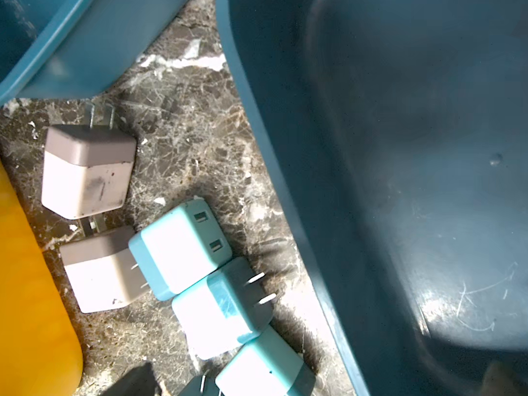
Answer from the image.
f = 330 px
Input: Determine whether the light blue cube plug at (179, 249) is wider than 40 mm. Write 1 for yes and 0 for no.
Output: 1
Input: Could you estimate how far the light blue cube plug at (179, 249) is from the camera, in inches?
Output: Close to 7.3 in.
